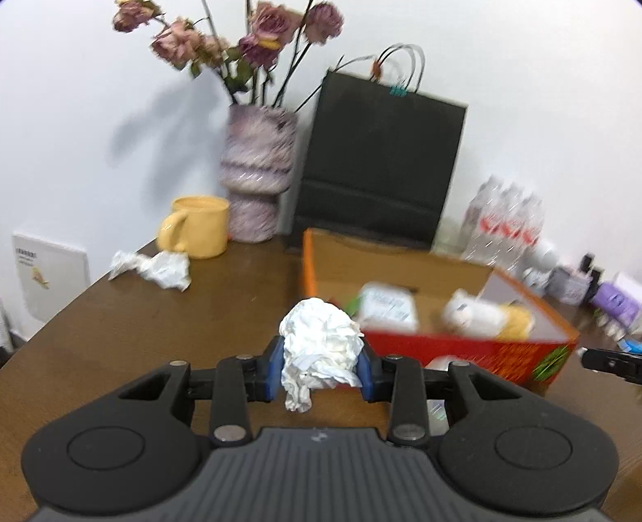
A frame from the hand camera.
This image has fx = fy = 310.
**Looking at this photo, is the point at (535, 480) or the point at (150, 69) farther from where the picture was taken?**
the point at (150, 69)

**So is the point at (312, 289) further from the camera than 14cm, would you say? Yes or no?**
yes

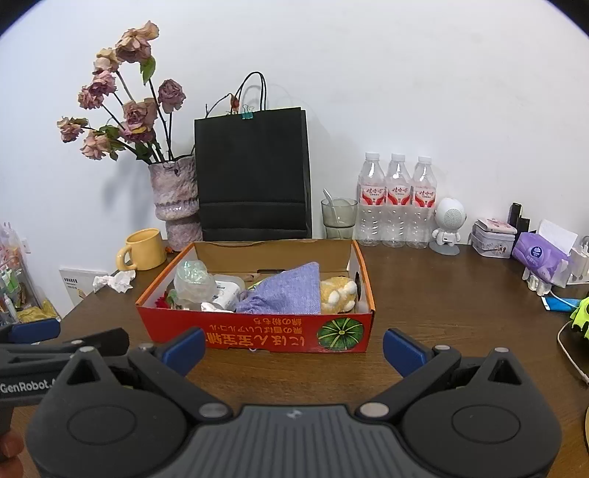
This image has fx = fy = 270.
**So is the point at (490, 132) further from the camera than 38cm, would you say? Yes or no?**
yes

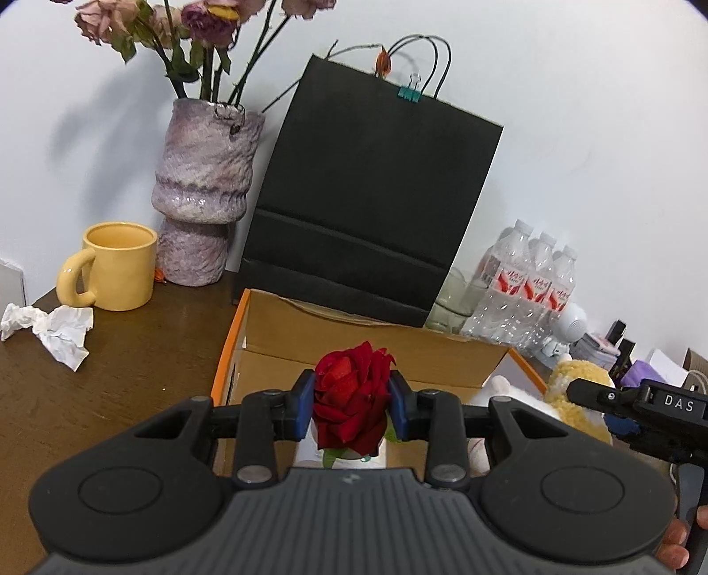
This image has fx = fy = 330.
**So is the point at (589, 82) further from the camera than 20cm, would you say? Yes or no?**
yes

